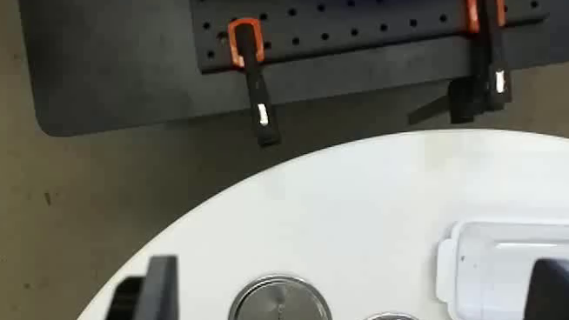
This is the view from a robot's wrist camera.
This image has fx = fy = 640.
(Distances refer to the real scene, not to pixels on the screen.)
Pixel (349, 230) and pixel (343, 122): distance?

It's about 33.2 inches.

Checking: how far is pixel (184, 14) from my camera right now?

That's 24.8 inches.

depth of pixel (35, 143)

Around 59.0 inches.

